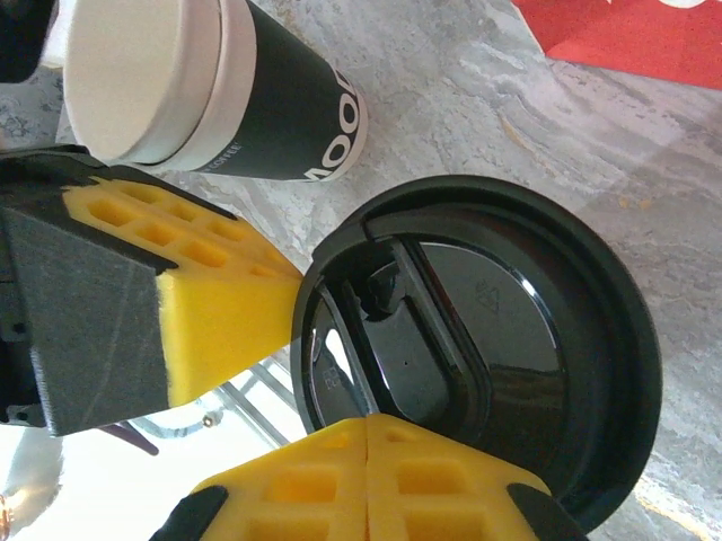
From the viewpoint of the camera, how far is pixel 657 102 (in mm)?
172

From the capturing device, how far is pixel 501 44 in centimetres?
20.7

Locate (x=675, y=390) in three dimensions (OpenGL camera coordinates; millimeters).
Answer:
(120, -46, -168)

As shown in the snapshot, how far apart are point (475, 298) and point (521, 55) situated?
0.520 feet

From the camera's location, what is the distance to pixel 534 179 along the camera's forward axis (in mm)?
199

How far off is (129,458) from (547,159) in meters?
0.429

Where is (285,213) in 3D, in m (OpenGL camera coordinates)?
(-0.050, 0.038, -0.288)

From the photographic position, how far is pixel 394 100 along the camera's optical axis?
0.241 metres

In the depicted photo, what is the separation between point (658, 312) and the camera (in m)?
0.171

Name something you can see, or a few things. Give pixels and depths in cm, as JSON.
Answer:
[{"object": "black lid", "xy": [474, 338], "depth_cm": 9.4}, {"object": "takeout coffee cup", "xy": [214, 102], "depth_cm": 15.9}]

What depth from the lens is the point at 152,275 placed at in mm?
91

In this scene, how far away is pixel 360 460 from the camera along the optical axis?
7.1 cm

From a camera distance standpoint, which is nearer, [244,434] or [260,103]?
[260,103]

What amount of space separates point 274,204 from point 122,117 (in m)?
0.137

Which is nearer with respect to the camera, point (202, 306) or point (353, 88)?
point (202, 306)

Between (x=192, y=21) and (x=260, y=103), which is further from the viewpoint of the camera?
(x=260, y=103)

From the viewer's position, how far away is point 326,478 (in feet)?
0.231
